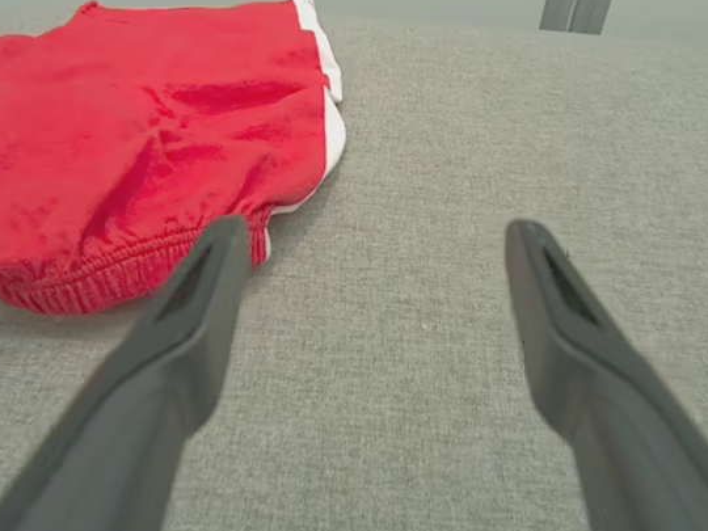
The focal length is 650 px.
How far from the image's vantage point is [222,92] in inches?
12.02

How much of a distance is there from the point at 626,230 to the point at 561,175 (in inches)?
1.66

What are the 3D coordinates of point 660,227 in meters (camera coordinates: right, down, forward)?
(0.130, -0.016, 0.268)

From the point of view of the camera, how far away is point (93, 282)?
0.661ft

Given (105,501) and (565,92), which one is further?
(565,92)

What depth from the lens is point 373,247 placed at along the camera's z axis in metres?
0.25

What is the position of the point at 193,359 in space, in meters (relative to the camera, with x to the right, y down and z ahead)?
(-0.020, 0.011, 0.081)

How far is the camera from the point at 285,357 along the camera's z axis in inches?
8.54

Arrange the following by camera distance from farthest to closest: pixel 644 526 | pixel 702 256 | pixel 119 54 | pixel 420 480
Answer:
pixel 119 54, pixel 702 256, pixel 420 480, pixel 644 526

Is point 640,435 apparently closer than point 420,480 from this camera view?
Yes

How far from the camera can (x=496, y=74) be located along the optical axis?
37.1 centimetres

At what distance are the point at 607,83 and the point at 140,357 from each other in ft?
1.18

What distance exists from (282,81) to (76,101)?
0.10 metres

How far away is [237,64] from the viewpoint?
332 millimetres

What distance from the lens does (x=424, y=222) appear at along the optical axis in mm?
264

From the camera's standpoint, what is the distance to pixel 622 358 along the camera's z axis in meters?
0.08

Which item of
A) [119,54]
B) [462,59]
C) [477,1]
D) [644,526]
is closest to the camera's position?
[644,526]

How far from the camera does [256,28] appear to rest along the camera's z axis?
383mm

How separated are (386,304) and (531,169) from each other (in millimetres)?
111

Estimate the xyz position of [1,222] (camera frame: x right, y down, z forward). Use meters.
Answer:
(-0.109, -0.014, 0.197)

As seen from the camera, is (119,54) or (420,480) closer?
(420,480)

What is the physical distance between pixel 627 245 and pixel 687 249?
2.5 centimetres

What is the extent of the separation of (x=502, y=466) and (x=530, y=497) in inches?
0.44
